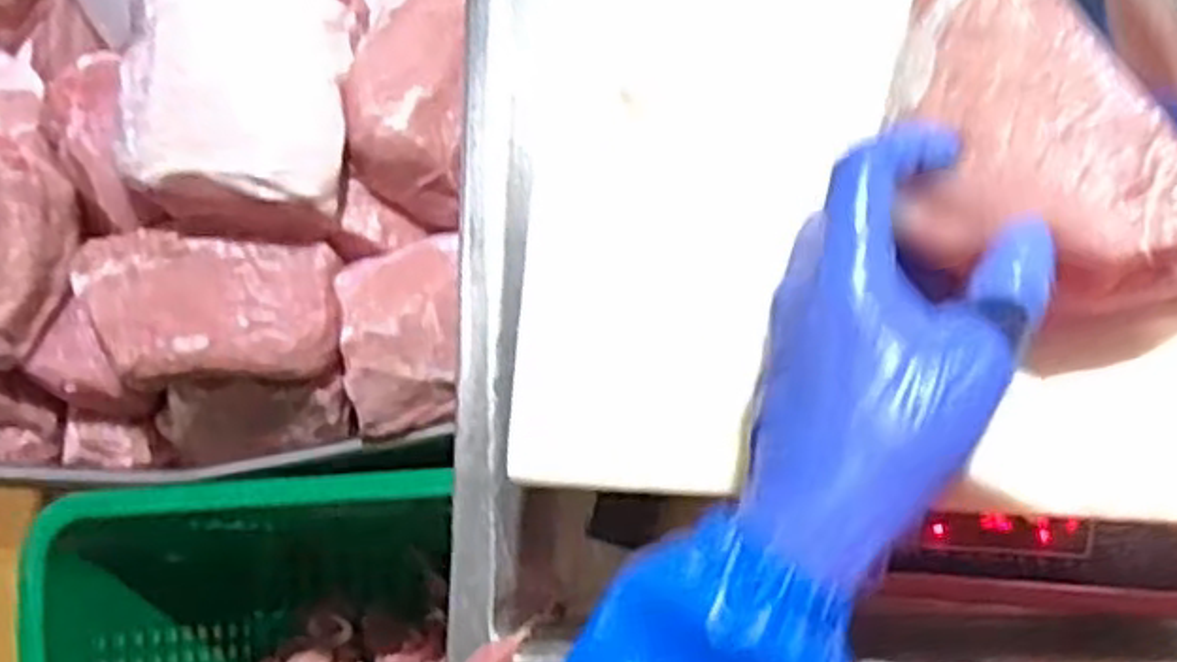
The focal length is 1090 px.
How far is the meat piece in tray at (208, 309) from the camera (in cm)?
68.4
